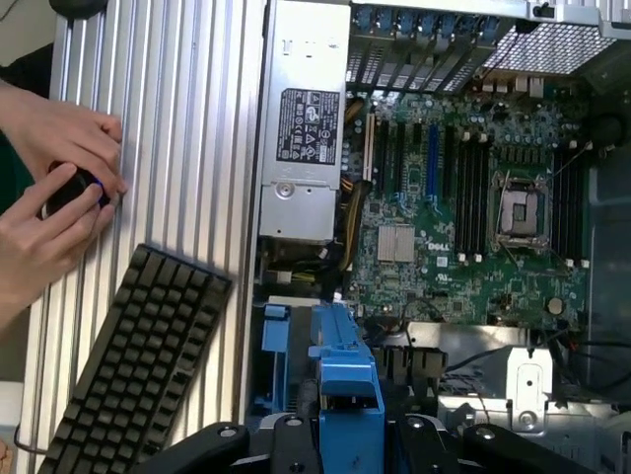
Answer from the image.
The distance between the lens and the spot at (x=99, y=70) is 49.6 cm.
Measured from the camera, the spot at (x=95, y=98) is 49.2 cm away.
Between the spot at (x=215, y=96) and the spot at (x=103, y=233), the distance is 22.3 cm.
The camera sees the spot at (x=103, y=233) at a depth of 48.1 cm.
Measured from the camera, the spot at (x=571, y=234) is 48.7 cm away.
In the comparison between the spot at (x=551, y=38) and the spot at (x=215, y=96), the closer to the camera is the spot at (x=551, y=38).
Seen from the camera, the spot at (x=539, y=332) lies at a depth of 48.5 cm.
